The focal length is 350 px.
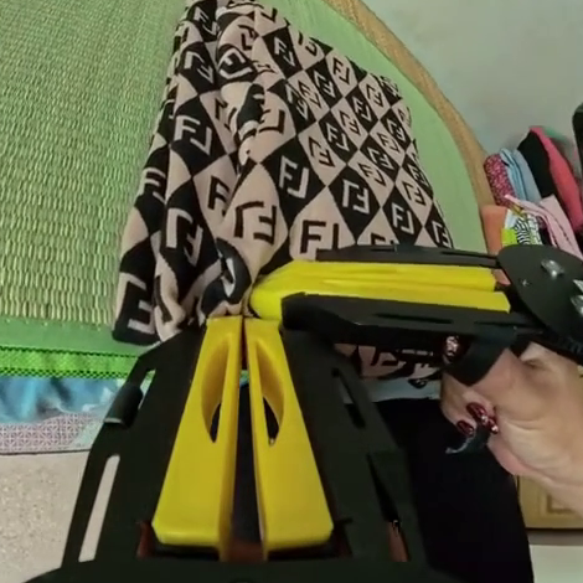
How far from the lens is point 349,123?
0.342 metres

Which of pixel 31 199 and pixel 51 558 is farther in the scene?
pixel 51 558

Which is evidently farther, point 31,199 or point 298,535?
point 31,199

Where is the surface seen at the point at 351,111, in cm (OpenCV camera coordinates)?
(6.9, -19.8, 35.7)

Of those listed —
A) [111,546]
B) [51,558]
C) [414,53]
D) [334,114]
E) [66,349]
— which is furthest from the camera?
[414,53]

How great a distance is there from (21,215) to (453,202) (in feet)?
2.939

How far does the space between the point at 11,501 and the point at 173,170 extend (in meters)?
0.762

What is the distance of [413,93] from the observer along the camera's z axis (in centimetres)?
90.9

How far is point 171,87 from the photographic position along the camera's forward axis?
24.3 centimetres

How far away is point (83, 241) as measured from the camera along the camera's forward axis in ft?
0.603

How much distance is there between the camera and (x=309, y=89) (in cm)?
30.6

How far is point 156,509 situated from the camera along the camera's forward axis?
2.25 inches

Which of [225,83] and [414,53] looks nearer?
[225,83]

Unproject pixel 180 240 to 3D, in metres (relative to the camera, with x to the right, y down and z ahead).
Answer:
(-0.061, -0.030, 0.187)

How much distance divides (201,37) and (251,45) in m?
0.044

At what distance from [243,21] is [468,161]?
3.885ft

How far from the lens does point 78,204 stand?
0.189 metres

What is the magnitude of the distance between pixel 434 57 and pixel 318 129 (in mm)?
1317

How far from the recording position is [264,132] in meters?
0.237

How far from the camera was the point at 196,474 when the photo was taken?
0.216 ft

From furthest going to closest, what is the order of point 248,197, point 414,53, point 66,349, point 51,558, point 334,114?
point 414,53 > point 51,558 > point 334,114 > point 248,197 > point 66,349

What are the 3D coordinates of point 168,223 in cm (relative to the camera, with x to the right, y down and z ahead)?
(-6.8, -3.9, 18.6)

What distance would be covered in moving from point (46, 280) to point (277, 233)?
13.8cm
